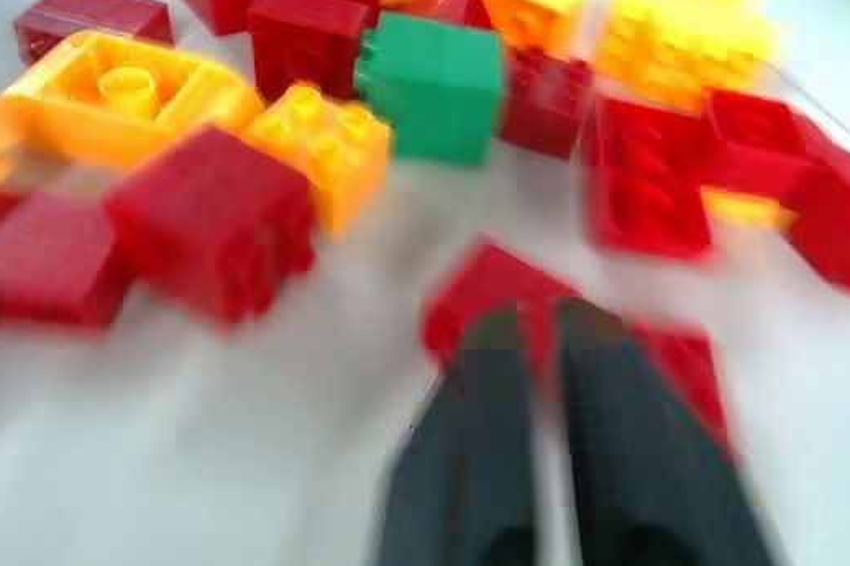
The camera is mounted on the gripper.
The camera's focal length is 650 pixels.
Query: How wide does the green block seen at (430, 77) measure? No need to be exact. Use a full sentence.
Result: The true width of the green block seen at (430, 77) is 0.04 meters.
